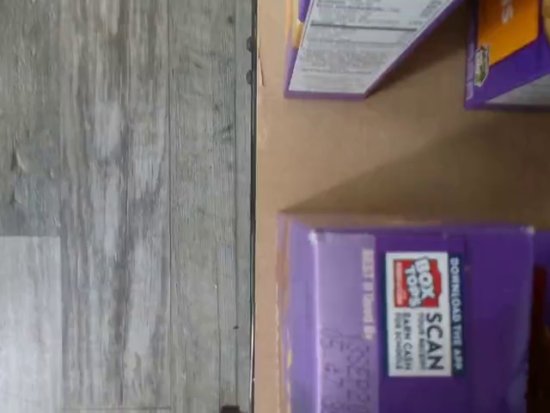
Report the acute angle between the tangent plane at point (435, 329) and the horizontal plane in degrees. 3
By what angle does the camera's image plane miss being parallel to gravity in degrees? 89
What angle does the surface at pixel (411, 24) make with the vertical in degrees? 0
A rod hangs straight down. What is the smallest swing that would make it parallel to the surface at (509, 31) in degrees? 2
